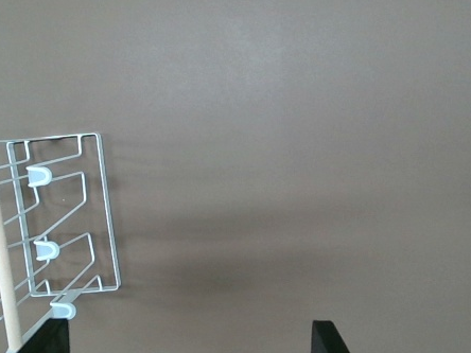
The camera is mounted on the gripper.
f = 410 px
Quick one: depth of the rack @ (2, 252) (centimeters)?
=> The z-distance from the camera to the rack @ (2, 252) is 42.0 centimeters.
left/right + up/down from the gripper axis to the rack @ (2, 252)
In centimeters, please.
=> The in-plane displacement from the gripper axis to the rack @ (2, 252) amounts to 21.2 centimeters left and 4.3 centimeters down.
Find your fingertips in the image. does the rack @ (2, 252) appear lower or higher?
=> The rack @ (2, 252) is higher in the image.
